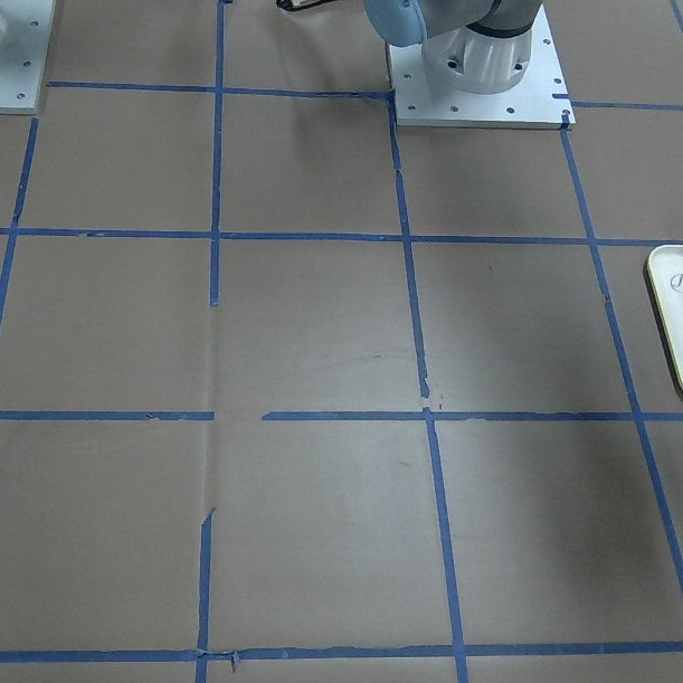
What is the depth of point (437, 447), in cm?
84.6
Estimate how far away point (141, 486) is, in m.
0.809
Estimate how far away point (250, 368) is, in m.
0.880
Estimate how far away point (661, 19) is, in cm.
121.5
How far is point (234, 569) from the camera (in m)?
0.772
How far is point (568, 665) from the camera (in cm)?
74.3
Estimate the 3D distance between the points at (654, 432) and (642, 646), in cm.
23.0
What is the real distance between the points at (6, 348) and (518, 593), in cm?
60.5
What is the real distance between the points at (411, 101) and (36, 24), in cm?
54.8
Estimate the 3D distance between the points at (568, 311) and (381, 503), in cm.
33.9
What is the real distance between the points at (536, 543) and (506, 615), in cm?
8.0
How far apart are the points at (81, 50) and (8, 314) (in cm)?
42.9
